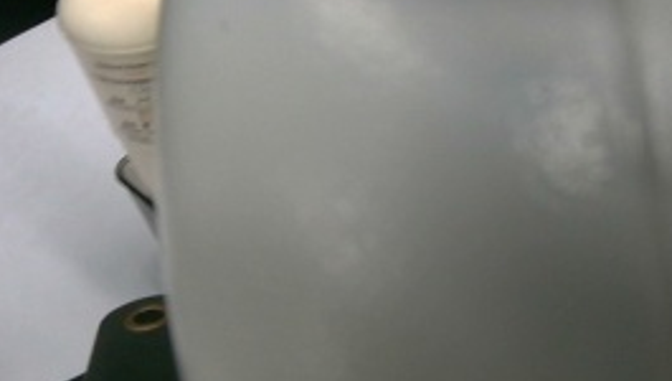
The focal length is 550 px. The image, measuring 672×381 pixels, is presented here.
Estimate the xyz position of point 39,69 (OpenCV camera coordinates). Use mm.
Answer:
(-232, -96, 459)

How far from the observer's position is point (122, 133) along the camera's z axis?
23.7 cm

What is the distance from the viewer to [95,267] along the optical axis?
0.345 metres

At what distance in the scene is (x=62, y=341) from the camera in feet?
1.043

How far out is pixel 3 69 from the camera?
0.461 meters

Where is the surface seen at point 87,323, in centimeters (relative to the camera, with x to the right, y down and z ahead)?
(-13.7, 7.4, 32.4)

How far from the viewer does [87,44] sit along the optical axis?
0.204 metres

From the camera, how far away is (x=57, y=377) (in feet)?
1.005

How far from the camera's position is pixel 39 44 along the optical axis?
0.479 metres

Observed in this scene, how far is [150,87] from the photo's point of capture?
21.3cm

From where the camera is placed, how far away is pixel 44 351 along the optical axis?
0.315 meters

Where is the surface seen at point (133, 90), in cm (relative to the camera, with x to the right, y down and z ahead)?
(-7.5, -3.7, 21.4)

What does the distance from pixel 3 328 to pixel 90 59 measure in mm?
194
